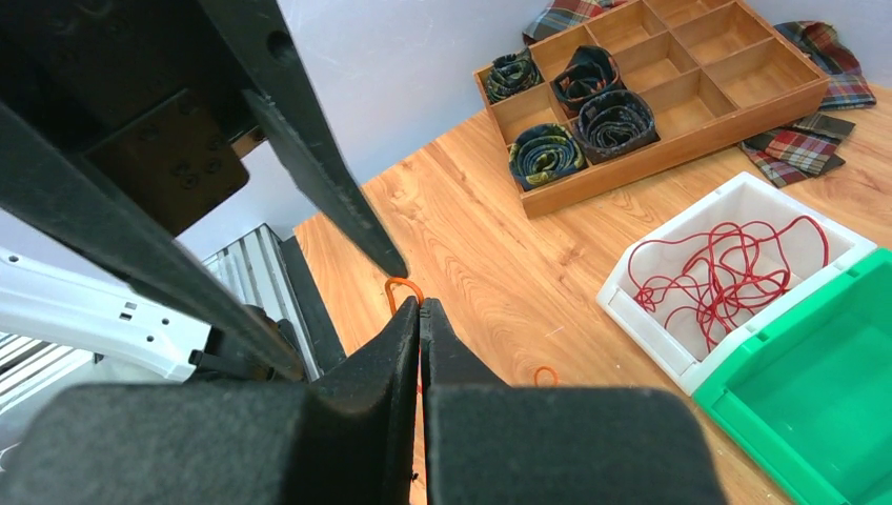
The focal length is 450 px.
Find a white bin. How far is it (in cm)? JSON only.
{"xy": [748, 200], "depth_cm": 42.3}
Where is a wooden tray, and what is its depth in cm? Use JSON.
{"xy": [726, 81], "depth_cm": 55.9}
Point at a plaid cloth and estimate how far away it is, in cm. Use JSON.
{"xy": [812, 36], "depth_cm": 55.4}
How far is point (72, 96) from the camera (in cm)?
12.0
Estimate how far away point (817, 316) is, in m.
0.35
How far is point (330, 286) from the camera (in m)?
0.62
